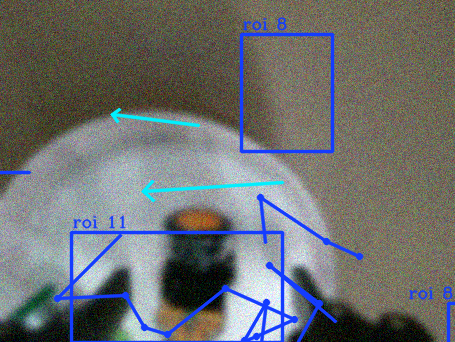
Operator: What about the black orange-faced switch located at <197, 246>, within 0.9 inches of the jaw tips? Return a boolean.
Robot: False
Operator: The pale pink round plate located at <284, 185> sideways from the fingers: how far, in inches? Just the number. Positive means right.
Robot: 1.6
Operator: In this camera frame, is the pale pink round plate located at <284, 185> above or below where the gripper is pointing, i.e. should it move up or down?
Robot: up
